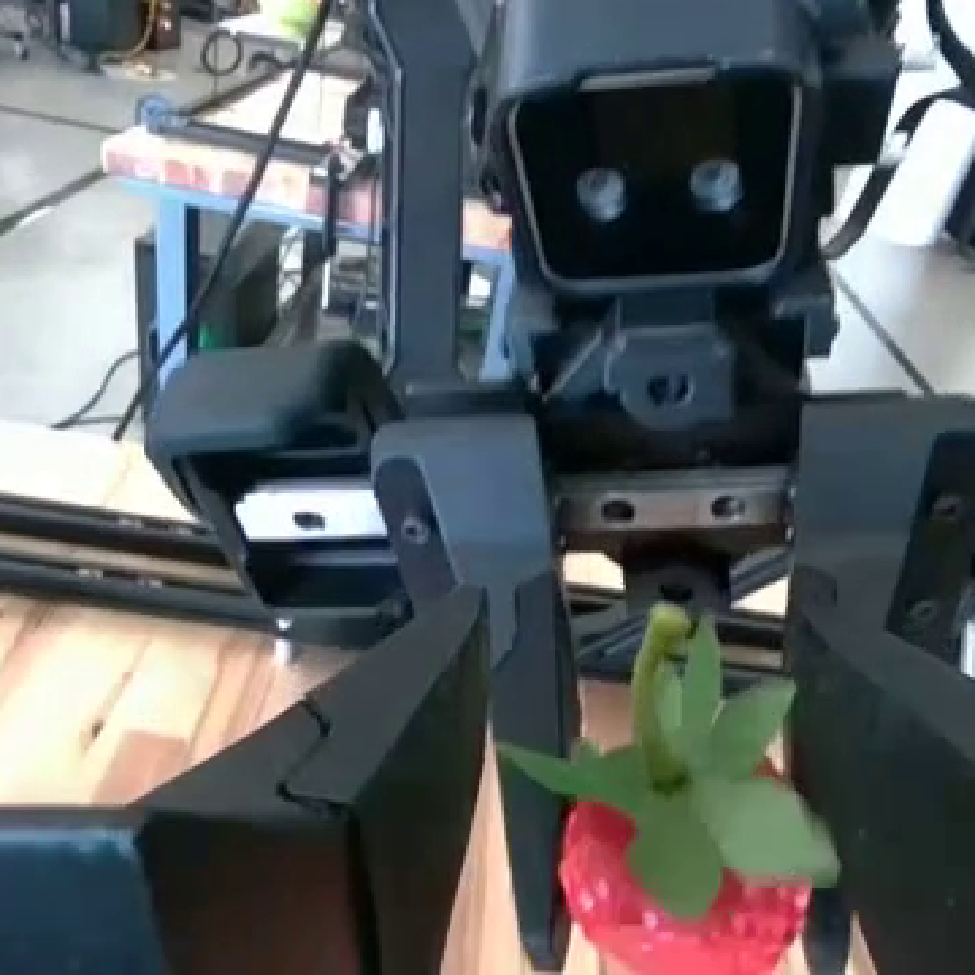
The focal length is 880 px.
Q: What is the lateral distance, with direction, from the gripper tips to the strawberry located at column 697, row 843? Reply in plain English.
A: Probably 0.7 centimeters right.
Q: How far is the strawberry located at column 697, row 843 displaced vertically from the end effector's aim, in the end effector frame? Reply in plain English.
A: Nudge it 2.3 centimeters down.
